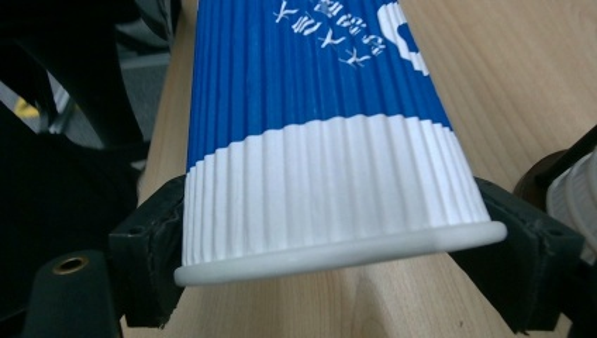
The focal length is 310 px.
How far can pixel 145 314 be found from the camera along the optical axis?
6.4 centimetres

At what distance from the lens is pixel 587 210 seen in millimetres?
133

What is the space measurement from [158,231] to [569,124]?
0.827 ft

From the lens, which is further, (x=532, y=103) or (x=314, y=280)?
(x=532, y=103)

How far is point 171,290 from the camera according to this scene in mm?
68

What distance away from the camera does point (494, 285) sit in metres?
0.07

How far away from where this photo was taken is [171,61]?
26.3 cm

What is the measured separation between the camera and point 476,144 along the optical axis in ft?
0.65

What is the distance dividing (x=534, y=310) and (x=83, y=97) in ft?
1.60

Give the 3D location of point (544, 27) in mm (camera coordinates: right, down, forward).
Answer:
(206, -119, 253)

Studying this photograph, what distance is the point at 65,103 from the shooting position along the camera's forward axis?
3.819 ft

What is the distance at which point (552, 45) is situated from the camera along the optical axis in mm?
241

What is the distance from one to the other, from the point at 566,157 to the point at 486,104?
77 millimetres

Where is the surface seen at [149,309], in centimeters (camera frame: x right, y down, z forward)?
(-3.1, 2.9, 6.3)

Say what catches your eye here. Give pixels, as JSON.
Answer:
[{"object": "cup", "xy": [317, 119]}]

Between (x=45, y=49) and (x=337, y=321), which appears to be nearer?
(x=337, y=321)

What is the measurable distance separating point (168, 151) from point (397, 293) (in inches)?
6.59

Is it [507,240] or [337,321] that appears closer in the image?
[507,240]
